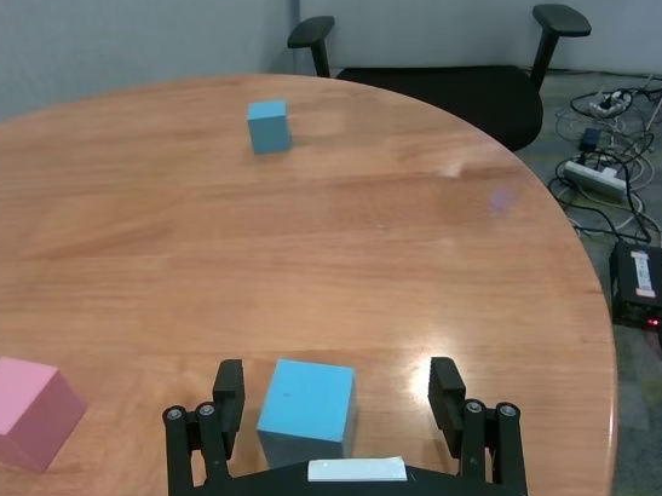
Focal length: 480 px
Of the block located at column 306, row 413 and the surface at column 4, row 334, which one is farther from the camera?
surface at column 4, row 334
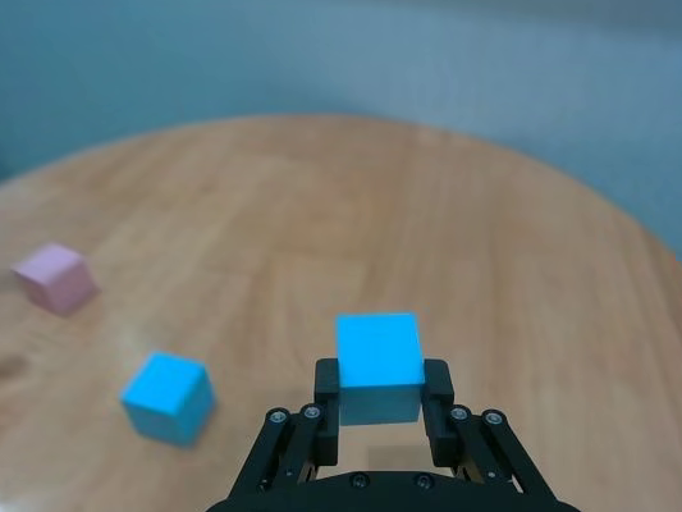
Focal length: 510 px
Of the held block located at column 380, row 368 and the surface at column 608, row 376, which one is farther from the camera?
surface at column 608, row 376
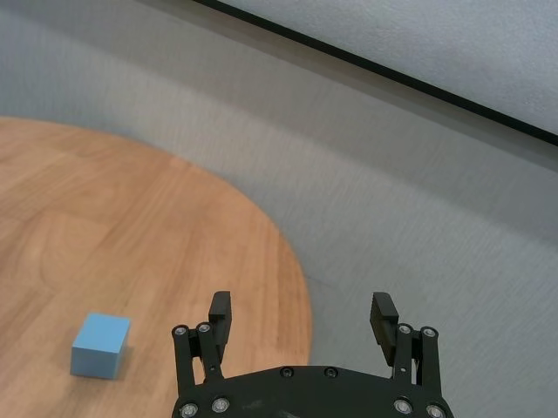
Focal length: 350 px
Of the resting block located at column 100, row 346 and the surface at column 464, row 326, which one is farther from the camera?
surface at column 464, row 326
